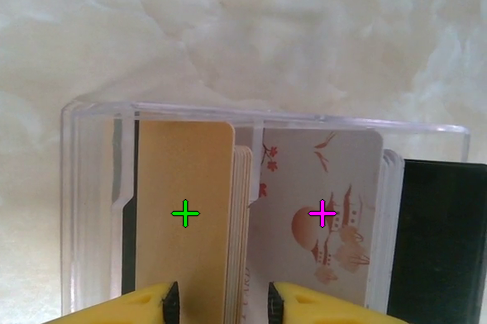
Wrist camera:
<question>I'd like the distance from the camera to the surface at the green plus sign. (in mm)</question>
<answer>91</answer>
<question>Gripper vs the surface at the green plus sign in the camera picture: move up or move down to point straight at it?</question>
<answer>up</answer>
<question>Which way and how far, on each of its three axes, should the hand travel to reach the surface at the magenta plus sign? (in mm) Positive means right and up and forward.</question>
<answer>(28, 23, 9)</answer>
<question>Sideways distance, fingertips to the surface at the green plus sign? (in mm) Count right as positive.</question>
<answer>-11</answer>
